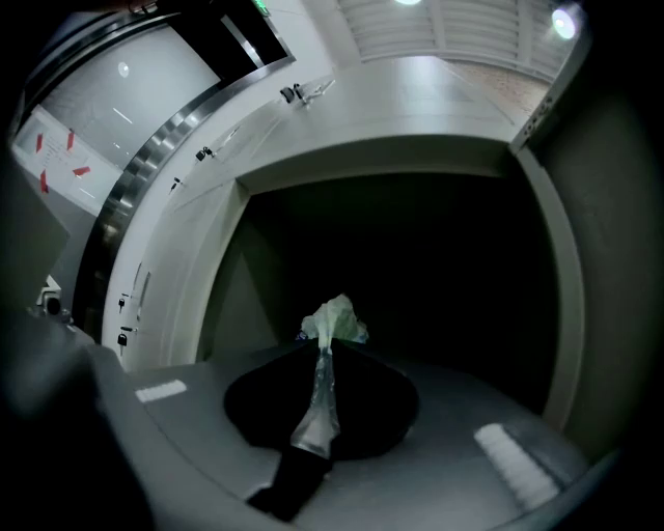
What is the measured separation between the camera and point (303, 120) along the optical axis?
15.1cm

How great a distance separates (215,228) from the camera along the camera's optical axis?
13.9 cm

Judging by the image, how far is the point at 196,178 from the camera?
28.0cm

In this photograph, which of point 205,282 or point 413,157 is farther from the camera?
point 205,282

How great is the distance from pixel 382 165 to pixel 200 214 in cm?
21.9

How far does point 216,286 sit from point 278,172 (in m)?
0.137

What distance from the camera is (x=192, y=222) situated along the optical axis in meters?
0.171

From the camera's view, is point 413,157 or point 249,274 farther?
point 249,274

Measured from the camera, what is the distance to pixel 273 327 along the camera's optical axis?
0.242 metres

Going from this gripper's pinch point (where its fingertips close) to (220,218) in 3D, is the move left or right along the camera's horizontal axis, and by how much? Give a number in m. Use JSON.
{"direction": "left", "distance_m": 0.111}

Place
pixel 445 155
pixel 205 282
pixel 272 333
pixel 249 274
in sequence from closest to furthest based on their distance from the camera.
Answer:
pixel 445 155 → pixel 205 282 → pixel 249 274 → pixel 272 333

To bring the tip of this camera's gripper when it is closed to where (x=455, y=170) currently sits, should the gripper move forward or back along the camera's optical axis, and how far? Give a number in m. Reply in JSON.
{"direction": "back", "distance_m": 0.025}

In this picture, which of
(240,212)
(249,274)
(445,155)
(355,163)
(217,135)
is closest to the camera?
(445,155)

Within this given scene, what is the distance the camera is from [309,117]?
149 mm

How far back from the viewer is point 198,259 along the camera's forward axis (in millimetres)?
128

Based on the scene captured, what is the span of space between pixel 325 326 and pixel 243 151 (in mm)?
264

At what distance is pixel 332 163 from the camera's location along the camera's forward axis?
0.375ft

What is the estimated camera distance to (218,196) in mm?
158

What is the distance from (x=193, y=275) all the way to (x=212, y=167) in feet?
0.868

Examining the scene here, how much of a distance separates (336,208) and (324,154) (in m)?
0.065

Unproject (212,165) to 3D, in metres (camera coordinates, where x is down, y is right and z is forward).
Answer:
(-0.209, -0.256, 0.254)

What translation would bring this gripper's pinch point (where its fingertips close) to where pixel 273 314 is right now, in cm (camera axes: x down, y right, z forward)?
(3.1, -8.9, 13.4)

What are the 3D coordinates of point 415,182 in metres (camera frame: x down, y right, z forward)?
(-0.064, 0.066, 0.108)

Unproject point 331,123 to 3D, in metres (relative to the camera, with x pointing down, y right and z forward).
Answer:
(-0.134, -0.001, 0.121)

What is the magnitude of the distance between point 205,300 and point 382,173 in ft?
0.650

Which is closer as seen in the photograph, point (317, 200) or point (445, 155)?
point (445, 155)

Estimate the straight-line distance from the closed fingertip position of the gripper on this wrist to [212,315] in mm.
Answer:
129
